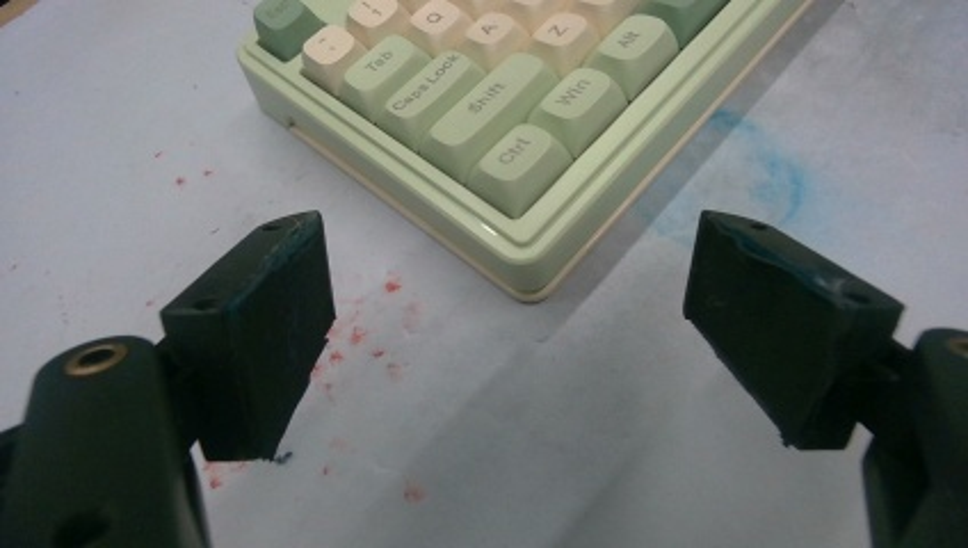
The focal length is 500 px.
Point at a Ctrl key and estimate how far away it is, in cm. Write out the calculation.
Position in the image: (514, 174)
Edge pixels: (486, 202), (551, 138)
Apparent span = √((551 - 486)² + (202 - 138)²) = 91 px
True span ≈ 2.3 cm
Depth = focal length × true span / apparent span = 500 × 2.3 / 91 = 12.6 cm
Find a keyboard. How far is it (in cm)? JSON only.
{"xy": [505, 110], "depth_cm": 13.1}
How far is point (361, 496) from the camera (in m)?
0.121
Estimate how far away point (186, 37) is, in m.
0.244
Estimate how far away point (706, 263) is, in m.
0.094
